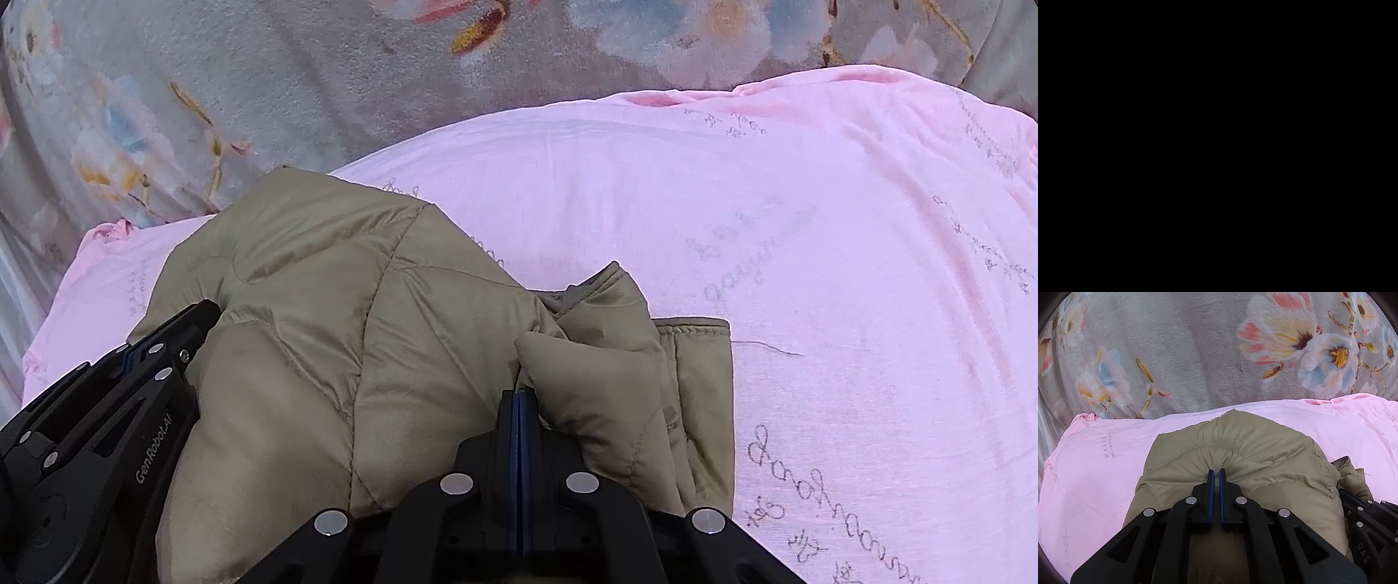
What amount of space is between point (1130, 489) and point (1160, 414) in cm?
20.9

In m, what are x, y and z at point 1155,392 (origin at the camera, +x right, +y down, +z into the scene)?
(-0.146, -0.103, 0.288)

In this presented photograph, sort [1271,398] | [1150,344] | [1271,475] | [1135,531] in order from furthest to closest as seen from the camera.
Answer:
[1271,398] → [1150,344] → [1271,475] → [1135,531]

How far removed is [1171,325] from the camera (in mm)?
179

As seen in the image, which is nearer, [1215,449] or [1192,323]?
[1215,449]

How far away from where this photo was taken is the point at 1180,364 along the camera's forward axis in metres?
0.242

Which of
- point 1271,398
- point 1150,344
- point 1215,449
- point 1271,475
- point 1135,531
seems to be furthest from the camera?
point 1271,398

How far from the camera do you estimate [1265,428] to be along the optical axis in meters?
0.134

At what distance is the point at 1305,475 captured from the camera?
100 mm

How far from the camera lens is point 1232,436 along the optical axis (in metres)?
0.133

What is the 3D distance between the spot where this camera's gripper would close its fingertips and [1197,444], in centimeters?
3.4

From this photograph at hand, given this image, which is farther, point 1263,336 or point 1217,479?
point 1263,336

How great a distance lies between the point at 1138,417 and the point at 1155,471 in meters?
0.277

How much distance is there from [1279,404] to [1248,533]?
0.898 ft

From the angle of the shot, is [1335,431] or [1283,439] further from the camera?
[1335,431]

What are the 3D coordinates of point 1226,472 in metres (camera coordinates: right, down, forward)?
(0.008, 0.032, 0.121)

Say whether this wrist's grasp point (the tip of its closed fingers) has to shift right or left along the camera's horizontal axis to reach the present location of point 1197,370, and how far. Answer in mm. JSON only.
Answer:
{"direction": "left", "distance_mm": 40}

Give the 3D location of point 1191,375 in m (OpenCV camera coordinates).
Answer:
(-0.054, -0.126, 0.261)

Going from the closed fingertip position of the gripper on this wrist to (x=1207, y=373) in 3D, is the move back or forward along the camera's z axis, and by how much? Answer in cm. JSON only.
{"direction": "forward", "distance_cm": 12.7}

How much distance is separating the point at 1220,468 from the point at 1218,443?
26 millimetres

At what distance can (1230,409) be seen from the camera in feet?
0.932

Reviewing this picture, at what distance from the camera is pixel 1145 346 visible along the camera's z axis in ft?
0.666

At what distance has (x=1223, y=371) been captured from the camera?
0.253 meters

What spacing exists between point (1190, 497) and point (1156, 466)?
7.5 centimetres

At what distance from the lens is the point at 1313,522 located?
6.3 cm

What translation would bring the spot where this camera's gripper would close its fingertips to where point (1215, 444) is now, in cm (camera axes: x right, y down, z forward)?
(-0.2, -2.8, 0.4)

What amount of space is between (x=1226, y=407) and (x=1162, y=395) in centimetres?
15.0
